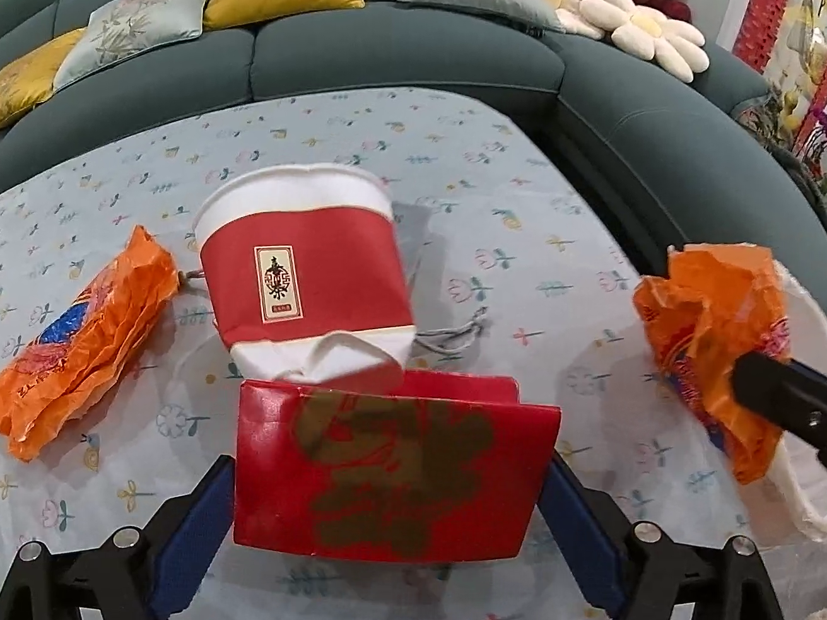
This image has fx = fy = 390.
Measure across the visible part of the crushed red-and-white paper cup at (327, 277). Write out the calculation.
True size ≈ 7.1 cm
Endpoints: (210, 303), (402, 262)
Size in the image = √((402 - 210)² + (303 - 262)²) = 196 px
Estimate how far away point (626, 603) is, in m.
0.05
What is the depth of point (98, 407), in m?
0.15
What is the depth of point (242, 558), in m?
0.13
